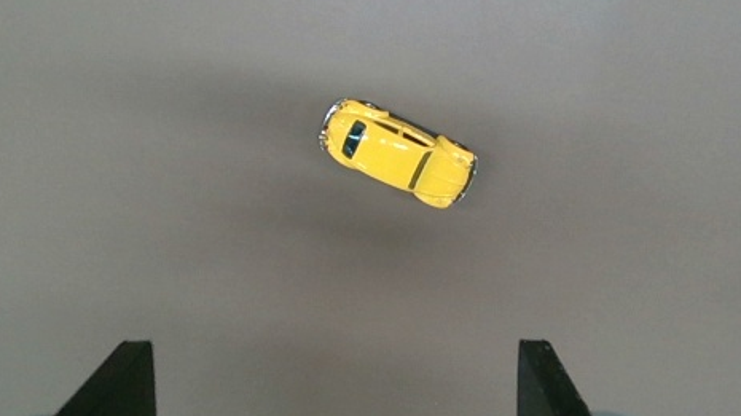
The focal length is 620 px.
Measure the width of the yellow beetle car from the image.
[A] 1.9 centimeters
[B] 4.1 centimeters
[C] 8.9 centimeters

[B]

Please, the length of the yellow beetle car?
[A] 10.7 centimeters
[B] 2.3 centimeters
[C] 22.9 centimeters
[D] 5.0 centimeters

[A]

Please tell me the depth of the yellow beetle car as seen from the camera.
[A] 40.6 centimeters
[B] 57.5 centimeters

[A]

